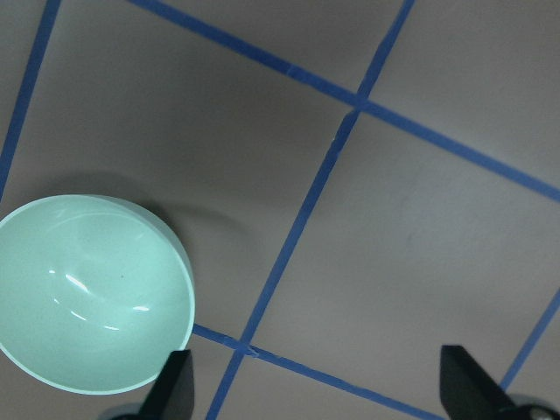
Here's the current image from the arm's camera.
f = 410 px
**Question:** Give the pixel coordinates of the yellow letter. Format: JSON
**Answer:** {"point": null}

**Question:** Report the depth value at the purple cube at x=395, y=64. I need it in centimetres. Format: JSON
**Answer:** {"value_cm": null}

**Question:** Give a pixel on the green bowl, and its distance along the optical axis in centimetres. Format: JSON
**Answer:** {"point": [88, 293], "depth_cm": 33.7}

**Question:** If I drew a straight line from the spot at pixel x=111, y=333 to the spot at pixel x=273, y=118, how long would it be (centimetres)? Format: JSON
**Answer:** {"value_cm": 22.2}

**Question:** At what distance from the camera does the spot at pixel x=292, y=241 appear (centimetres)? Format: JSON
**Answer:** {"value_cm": 34.0}

